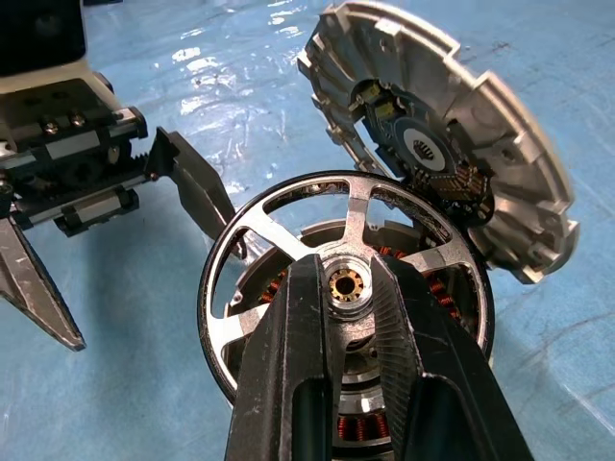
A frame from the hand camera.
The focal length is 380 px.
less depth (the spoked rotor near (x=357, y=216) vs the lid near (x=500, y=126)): The lid
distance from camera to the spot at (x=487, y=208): 10.7 centimeters
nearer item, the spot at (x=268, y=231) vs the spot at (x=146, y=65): The spot at (x=268, y=231)
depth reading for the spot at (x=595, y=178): 20.1 centimeters
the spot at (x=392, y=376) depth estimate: 7.3 centimeters
